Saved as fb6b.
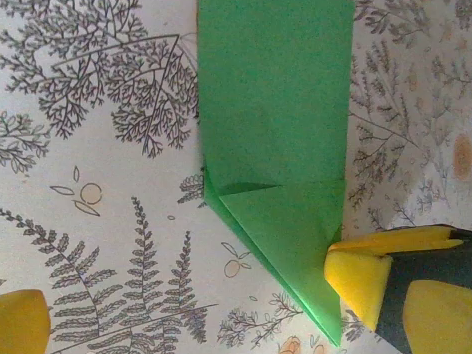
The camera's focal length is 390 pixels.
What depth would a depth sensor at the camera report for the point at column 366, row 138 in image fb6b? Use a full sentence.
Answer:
The camera is separated from the point at column 366, row 138 in image fb6b by 23.8 centimetres.
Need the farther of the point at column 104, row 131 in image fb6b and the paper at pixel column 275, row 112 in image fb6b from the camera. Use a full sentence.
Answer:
Of the pair the point at column 104, row 131 in image fb6b and the paper at pixel column 275, row 112 in image fb6b, the one farther out is the paper at pixel column 275, row 112 in image fb6b.
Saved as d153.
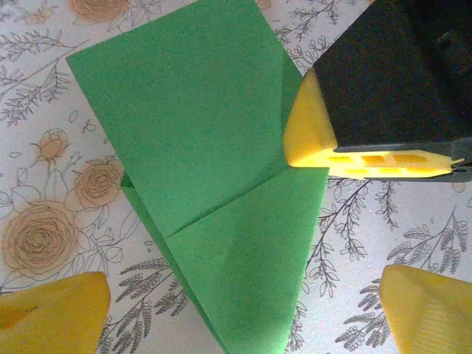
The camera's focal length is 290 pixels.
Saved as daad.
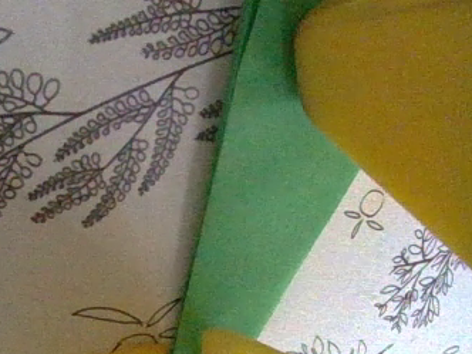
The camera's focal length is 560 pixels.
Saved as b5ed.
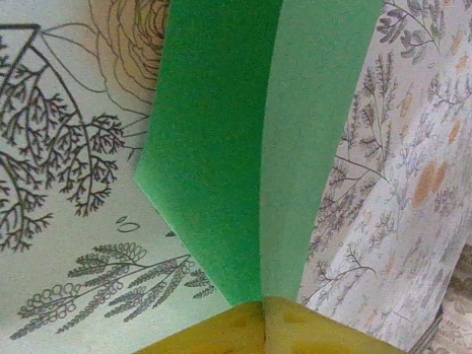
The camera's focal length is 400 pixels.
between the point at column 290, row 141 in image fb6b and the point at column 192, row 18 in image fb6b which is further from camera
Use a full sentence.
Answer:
Of the point at column 290, row 141 in image fb6b and the point at column 192, row 18 in image fb6b, the camera is farther from the point at column 290, row 141 in image fb6b.
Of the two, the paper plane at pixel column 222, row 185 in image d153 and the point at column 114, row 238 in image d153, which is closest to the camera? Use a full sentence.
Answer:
Between the paper plane at pixel column 222, row 185 in image d153 and the point at column 114, row 238 in image d153, the one closer to the camera is the paper plane at pixel column 222, row 185 in image d153.
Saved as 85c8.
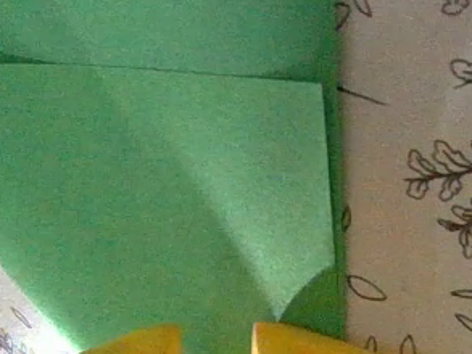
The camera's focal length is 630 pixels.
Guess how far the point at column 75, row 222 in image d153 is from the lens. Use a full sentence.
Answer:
The depth of the point at column 75, row 222 in image d153 is 16.1 centimetres.
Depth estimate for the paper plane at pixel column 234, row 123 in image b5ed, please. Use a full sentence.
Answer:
From the lens, the paper plane at pixel column 234, row 123 in image b5ed is about 8.6 centimetres away.
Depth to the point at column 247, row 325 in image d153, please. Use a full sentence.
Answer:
Seen from the camera, the point at column 247, row 325 in image d153 lies at a depth of 11.5 centimetres.
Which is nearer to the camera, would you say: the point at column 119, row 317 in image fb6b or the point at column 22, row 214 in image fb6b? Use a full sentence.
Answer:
Of the two, the point at column 119, row 317 in image fb6b and the point at column 22, row 214 in image fb6b, the one nearest the camera is the point at column 22, row 214 in image fb6b.
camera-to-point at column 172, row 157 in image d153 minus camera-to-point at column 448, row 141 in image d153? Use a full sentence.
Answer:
Subtracting the depth of the point at column 448, row 141 in image d153 from that of the point at column 172, row 157 in image d153 gives 4.8 centimetres.
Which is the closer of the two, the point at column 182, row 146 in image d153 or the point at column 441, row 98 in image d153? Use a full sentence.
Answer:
Of the two, the point at column 182, row 146 in image d153 and the point at column 441, row 98 in image d153, the one nearest the camera is the point at column 441, row 98 in image d153.
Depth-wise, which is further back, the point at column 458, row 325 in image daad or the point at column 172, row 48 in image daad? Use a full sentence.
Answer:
Of the point at column 458, row 325 in image daad and the point at column 172, row 48 in image daad, the camera is farther from the point at column 458, row 325 in image daad.
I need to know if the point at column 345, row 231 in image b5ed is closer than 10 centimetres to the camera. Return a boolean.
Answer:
false
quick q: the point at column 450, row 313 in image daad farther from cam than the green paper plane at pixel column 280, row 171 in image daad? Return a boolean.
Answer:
true
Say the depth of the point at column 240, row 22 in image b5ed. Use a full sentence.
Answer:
The estimated depth of the point at column 240, row 22 in image b5ed from the camera is 8.1 centimetres.
